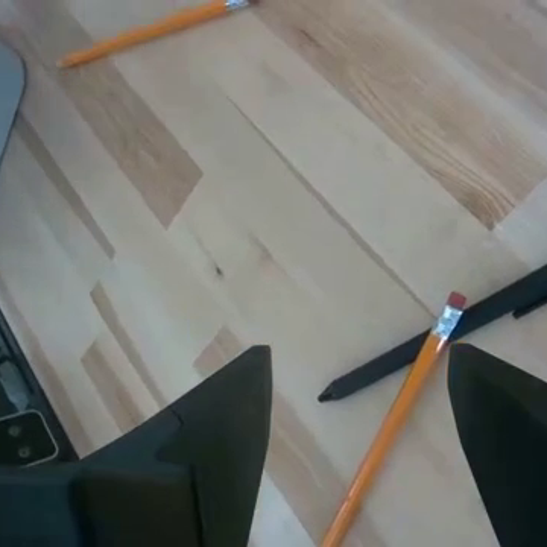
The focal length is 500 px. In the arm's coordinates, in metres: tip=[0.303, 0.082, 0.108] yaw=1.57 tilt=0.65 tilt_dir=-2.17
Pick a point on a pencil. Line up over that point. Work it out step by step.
Pencil: at (392, 423)
Where the gripper would land: (483, 318)
Offset right in the image ≈ -0.039 m
Offset up in the image ≈ -0.050 m
Image right, in the arm's axes = (cos(yaw), sin(yaw)) = (cos(1.57), sin(1.57)) = (0.001, 1.000)
Image up, in the arm's axes = (-sin(yaw), cos(yaw)) = (-1.000, 0.001)
Move = offset right × image right + offset up × image up = -0.039 × (0.001, 1.000) + (-0.050) × (-1.000, 0.001) = (0.050, -0.039) m
New position = tip + move = (0.303, 0.082) + (0.050, -0.039) = (0.353, 0.043) m
Distance to move = √(0.050² + (-0.039)²) = 0.063 m
Lined up to begin with (within 0.02 m)? 0.063 ≥ 0.02, so no
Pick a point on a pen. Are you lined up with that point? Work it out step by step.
Pen: at (464, 322)
Where the gripper would land: (483, 318)
Offset right in the image ≈ -0.008 m
Offset up in the image ≈ -0.003 m
Image right, in the arm's axes = (cos(yaw), sin(yaw)) = (cos(1.57), sin(1.57)) = (0.001, 1.000)
Image up, in the arm's axes = (-sin(yaw), cos(yaw)) = (-1.000, 0.001)
Move = offset right × image right + offset up × image up = -0.008 × (0.001, 1.000) + (-0.003) × (-1.000, 0.001) = (0.003, -0.008) m
New position = tip + move = (0.303, 0.082) + (0.003, -0.008) = (0.306, 0.074) m
Distance to move = √(0.003² + (-0.008)²) = 0.009 m
Lined up (within 0.02 m)? 0.009 < 0.02, so yes
